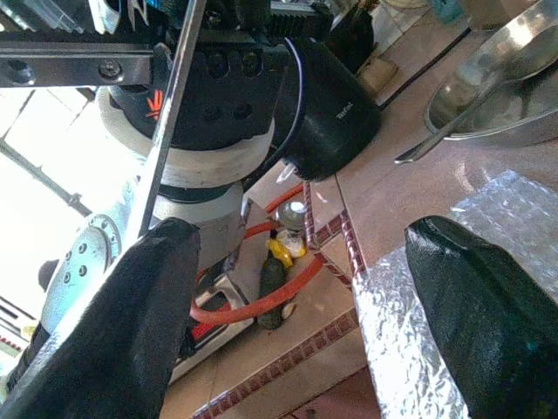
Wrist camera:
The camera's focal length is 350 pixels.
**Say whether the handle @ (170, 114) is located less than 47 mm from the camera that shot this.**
no

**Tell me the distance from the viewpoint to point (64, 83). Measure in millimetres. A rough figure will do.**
84

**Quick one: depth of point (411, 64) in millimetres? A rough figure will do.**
570

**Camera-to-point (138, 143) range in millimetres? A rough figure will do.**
116

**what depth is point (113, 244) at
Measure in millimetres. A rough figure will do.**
184

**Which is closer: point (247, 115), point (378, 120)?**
point (247, 115)

